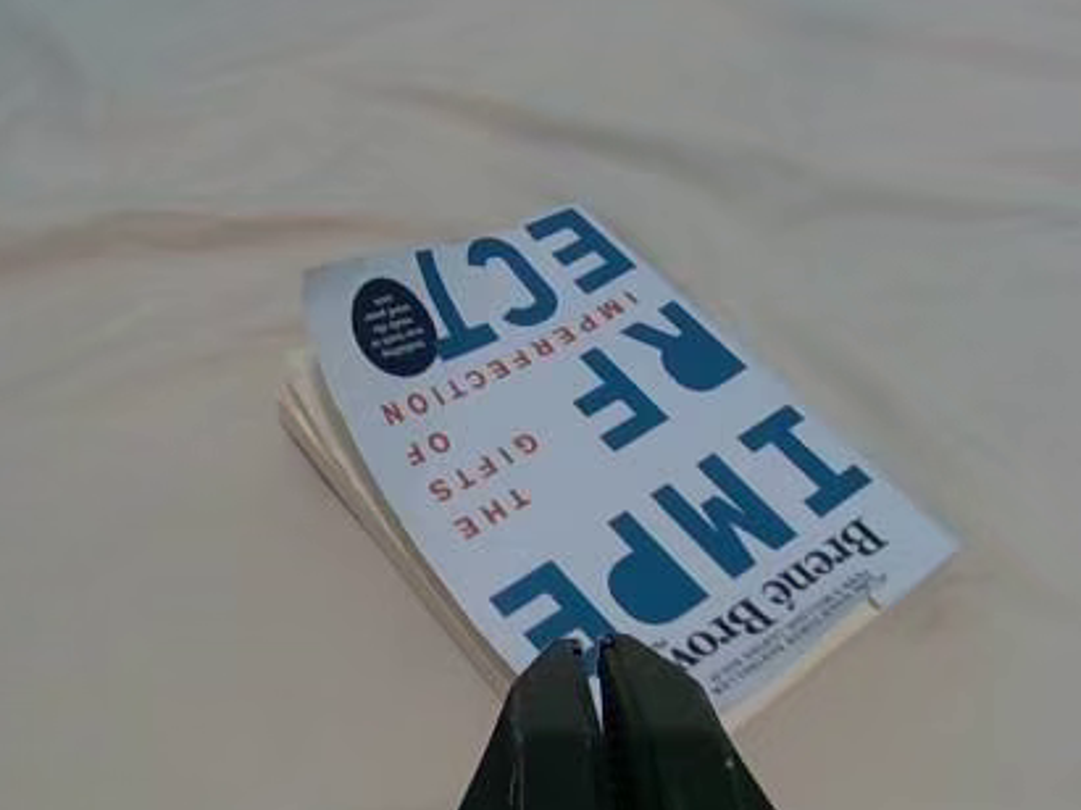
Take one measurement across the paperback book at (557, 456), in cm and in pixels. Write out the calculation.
Real size ≈ 19.5 cm
Edges: (344, 263), (800, 676)
Size in pixels = √((800 - 344)² + (676 - 263)²) = 615 px
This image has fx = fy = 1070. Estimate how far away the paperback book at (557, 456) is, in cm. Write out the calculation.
Distance = focal length · real size / size in pixels = 1070 · 19.5 / 615 = 33.9 cm
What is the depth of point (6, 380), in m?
0.43
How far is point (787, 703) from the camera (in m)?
0.32
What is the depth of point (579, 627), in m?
0.32
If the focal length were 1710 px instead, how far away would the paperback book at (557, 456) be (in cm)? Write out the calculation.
Distance = focal length · real size / size in pixels = 1710 · 19.5 / 615 = 54.2 cm
